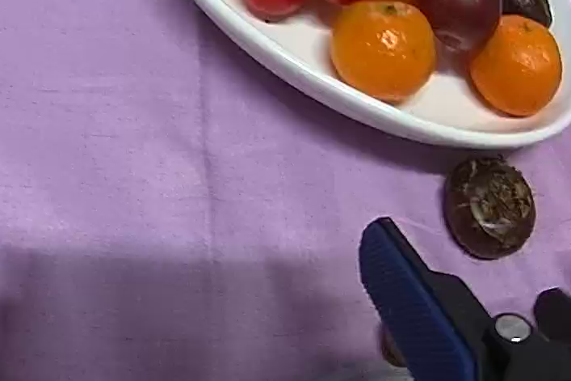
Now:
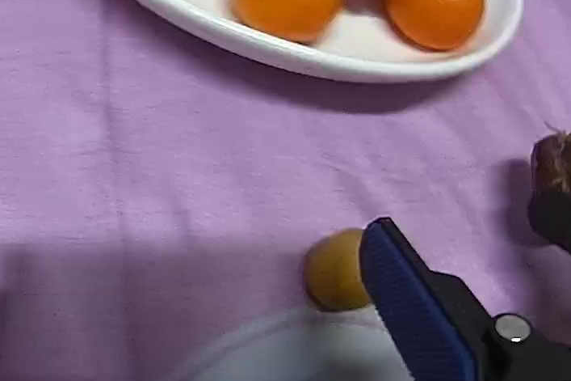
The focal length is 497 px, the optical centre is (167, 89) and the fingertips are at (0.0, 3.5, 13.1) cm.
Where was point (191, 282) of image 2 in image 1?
[278, 333]
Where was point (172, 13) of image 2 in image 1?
[270, 60]
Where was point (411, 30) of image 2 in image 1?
[491, 94]
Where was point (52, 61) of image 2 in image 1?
[148, 100]
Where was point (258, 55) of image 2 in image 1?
[351, 111]
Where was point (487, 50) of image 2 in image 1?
[560, 122]
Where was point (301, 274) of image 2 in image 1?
[379, 330]
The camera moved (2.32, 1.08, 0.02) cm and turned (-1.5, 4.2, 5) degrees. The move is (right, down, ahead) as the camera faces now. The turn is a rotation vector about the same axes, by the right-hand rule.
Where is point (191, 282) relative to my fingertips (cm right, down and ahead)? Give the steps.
Same point in image 1: (278, 333)
Lens distortion: too large to triangulate
Depth by eye ≈ 14.2 cm
Right of the camera ≈ 0.7 cm
Down from the camera ≈ 5.8 cm
From the fingertips = (right, down, depth) - fingertips = (0.7, 5.8, 14.2) - (0.0, 3.5, 13.1) = (0.7, 2.3, 1.1) cm
If I closed now, would that point be between the fingertips? no
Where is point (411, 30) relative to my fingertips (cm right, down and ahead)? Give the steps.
Same point in image 1: (491, 94)
Lens distortion: too large to triangulate
Depth by eye ≈ 19.3 cm
Right of the camera ≈ 10.4 cm
Down from the camera ≈ -2.5 cm
From the fingertips = (right, down, depth) - fingertips = (10.4, -2.5, 19.3) - (0.0, 3.5, 13.1) = (10.4, -6.0, 6.2) cm
If I closed now, would that point be between the fingertips? no
